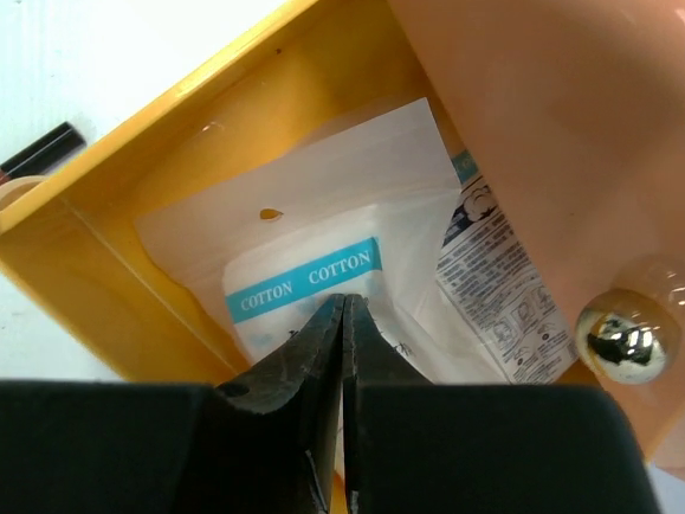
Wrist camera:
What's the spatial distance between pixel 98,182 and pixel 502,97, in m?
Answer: 0.109m
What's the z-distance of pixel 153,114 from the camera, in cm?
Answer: 10.3cm
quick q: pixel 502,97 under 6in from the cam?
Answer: yes
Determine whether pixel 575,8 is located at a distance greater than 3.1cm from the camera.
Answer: yes
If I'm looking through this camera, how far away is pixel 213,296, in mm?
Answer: 174mm
